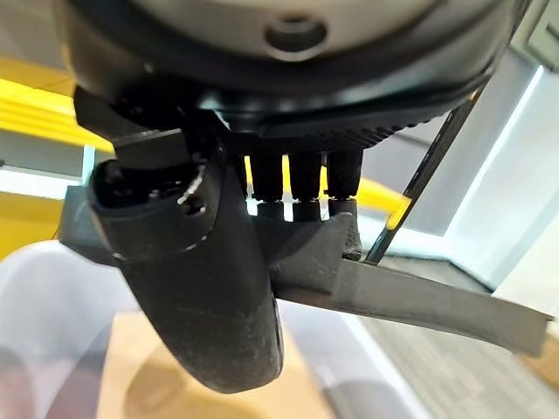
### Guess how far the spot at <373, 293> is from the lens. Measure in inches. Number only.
4.0

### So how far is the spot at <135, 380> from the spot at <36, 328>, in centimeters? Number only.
16.1

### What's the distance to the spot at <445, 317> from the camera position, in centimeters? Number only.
10.9

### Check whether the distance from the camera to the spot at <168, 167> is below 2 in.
no

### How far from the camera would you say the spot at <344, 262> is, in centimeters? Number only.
10.1

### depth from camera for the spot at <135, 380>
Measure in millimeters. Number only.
275

